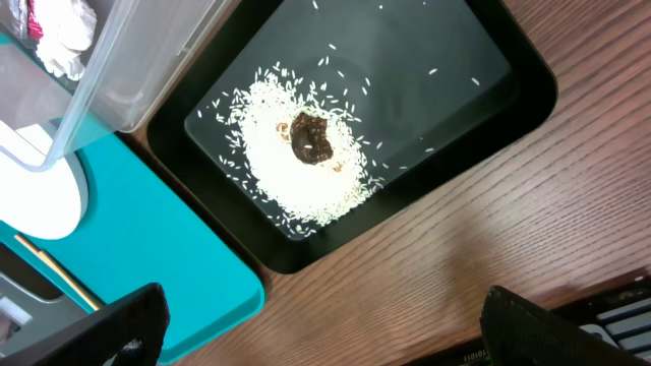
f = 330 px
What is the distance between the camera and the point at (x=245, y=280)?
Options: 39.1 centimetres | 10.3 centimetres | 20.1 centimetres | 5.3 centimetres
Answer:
39.1 centimetres
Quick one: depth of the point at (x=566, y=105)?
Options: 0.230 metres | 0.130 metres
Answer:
0.230 metres
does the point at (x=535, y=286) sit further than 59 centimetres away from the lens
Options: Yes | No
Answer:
No
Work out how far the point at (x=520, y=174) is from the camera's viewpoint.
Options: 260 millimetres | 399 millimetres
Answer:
260 millimetres
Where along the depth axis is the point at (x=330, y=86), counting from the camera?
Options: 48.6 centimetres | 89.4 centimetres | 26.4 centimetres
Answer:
26.4 centimetres
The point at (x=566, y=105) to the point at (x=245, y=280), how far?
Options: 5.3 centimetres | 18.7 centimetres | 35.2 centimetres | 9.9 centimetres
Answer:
35.2 centimetres
